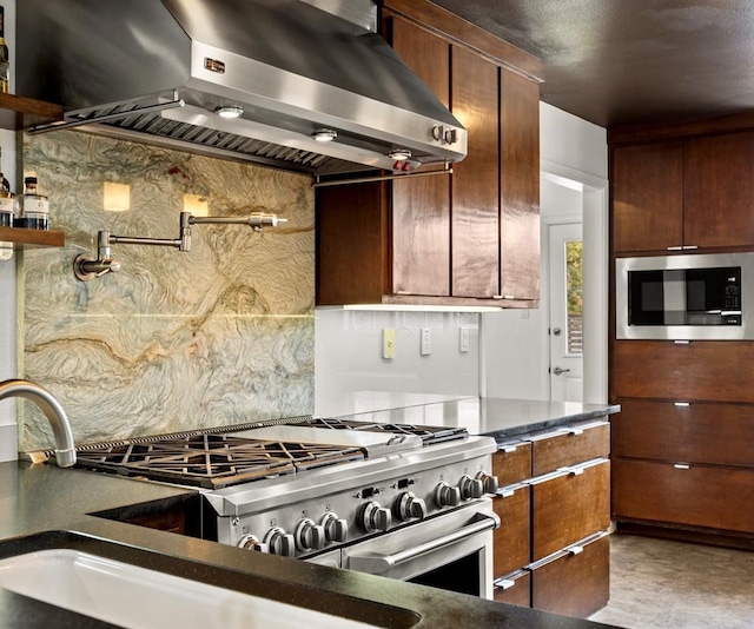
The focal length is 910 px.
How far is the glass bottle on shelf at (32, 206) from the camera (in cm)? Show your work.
Opposite edges: (36, 176), (30, 229)
Real size ≈ 12.5 cm
Size in pixels = √((36 - 30)² + (229 - 176)²) = 53 px
Distance from the camera = focal length · real size / size in pixels = 910 · 12.5 / 53 = 214.6 cm
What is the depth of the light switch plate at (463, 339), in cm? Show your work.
Opposite edges: (463, 326), (463, 353)
Real size ≈ 12.0 cm
Size in pixels = 353 - 326 = 27 px
Distance from the camera = focal length · real size / size in pixels = 910 · 12.0 / 27 = 404.4 cm
